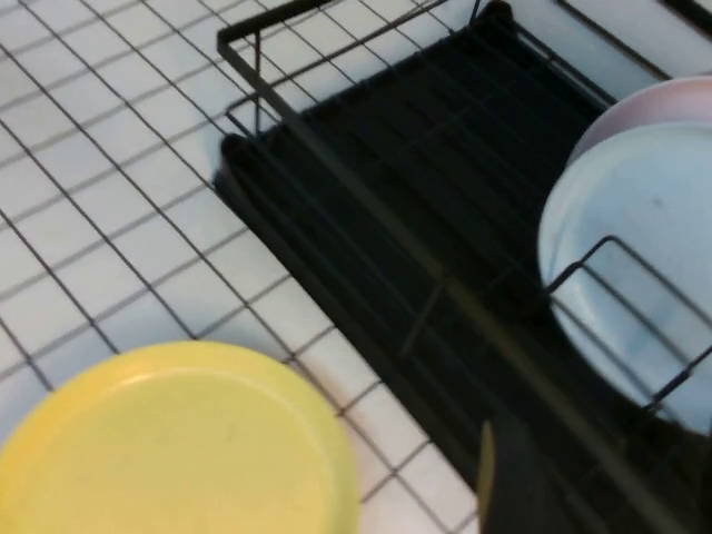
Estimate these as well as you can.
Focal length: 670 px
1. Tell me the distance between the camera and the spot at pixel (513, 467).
0.093 m
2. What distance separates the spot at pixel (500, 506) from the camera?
0.084 m
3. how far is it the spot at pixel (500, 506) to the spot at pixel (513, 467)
0.010 m
